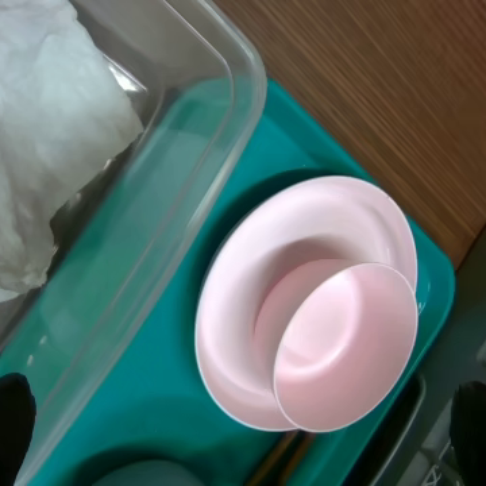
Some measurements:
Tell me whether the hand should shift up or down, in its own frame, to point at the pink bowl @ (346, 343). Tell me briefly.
Move the gripper down.
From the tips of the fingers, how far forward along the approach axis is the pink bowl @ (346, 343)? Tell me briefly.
Close to 20.3 cm.
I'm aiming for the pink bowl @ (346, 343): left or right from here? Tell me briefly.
The answer is right.
